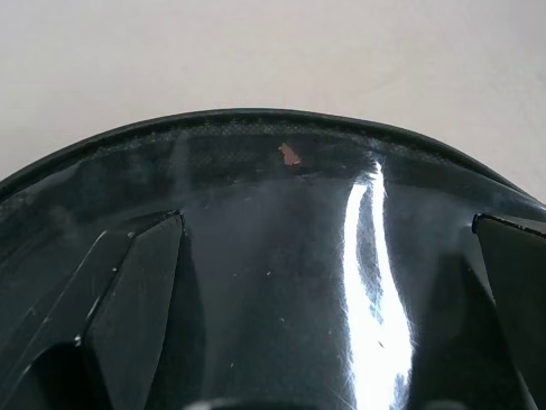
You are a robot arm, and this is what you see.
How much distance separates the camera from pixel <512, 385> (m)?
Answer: approximately 0.085 m
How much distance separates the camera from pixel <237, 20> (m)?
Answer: approximately 0.166 m
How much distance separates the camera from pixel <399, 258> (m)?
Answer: approximately 0.104 m
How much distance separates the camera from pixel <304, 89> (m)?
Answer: approximately 0.147 m
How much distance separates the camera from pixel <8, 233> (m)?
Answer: approximately 0.108 m
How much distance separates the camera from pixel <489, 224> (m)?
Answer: approximately 0.091 m
